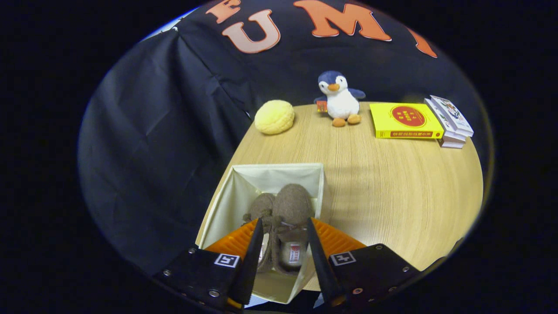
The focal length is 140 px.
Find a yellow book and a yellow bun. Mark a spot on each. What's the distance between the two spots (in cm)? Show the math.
Yellow book: at (398, 121), depth ≈ 33.6 cm
Yellow bun: at (273, 118), depth ≈ 50.7 cm
Difference across the image ≈ 41.2 cm
Depth difference = 50.7 − 33.6 = 17.1 cm
Distance = √(difference across the image² + depth difference²) = √(41.2² + 17.1²) = 44.6 cm
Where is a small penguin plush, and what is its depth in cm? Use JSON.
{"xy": [340, 95], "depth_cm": 40.8}
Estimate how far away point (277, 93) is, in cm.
77.2
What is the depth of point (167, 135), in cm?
58.6
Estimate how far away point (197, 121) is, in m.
0.780
